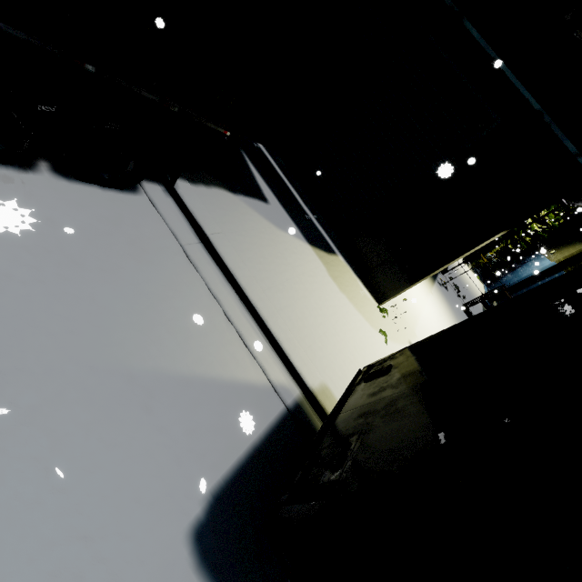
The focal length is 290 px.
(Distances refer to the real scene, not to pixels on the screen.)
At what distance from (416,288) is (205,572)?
11.4 m

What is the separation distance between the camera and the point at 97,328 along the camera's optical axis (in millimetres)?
3238

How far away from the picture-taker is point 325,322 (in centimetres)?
585

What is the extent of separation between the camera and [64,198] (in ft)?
12.4

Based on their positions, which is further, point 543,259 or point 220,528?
point 543,259

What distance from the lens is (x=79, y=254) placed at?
353cm

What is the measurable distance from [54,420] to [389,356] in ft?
12.1

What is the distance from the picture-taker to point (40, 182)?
3697 mm

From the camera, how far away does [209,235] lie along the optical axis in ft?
16.0

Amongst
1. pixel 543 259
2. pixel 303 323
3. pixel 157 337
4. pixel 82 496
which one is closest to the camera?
pixel 82 496

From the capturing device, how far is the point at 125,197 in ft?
14.6

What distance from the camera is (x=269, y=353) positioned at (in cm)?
465

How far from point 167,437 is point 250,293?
2.35m

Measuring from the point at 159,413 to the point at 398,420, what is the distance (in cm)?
249

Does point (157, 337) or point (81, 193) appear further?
point (81, 193)

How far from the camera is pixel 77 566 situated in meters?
2.25

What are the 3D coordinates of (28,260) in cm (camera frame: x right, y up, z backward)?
(-282, 33, -312)

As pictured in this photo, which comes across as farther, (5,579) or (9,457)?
(9,457)

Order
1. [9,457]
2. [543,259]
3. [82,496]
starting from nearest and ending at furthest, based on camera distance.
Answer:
[9,457] → [82,496] → [543,259]

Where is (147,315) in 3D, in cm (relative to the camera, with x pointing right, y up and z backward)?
(-183, -31, -371)

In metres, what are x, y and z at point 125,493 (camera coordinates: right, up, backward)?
(-1.52, -1.85, -2.66)

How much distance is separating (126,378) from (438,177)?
7.35 meters

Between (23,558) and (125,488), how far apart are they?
716 mm
